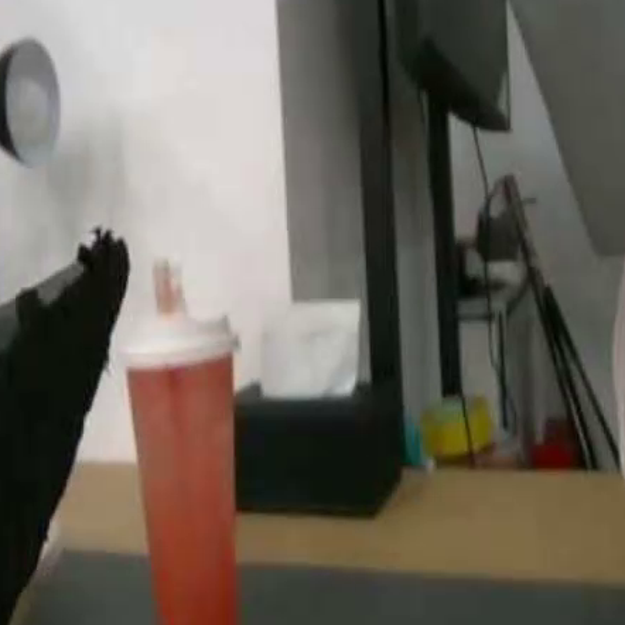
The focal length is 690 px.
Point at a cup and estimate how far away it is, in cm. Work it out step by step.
Pixel: (178, 358)
Endpoints: (139, 470), (234, 469)
Size in pixels = sqrt((234 - 139)^2 + (470 - 469)^2) = 95 px
Real size ≈ 6.6 cm
Distance = focal length * real size / size in pixels = 690 * 6.6 / 95 = 47.9 cm
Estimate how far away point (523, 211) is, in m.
2.83
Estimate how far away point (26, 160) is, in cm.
87.7
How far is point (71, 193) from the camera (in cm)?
105.2
